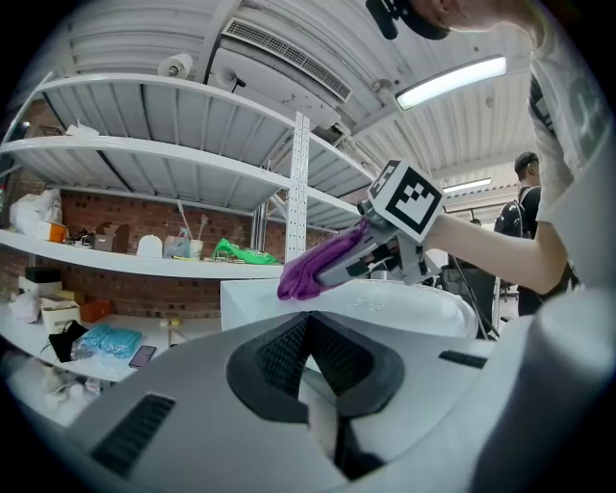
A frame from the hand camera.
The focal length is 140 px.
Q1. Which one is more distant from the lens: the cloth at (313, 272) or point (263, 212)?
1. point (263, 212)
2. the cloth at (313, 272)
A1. 1. point (263, 212)

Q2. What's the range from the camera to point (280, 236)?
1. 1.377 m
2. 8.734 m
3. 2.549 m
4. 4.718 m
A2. 1. 1.377 m

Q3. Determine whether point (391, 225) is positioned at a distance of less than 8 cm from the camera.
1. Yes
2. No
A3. 2. No

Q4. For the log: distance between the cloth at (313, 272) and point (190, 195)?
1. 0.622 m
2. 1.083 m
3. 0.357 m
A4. 2. 1.083 m

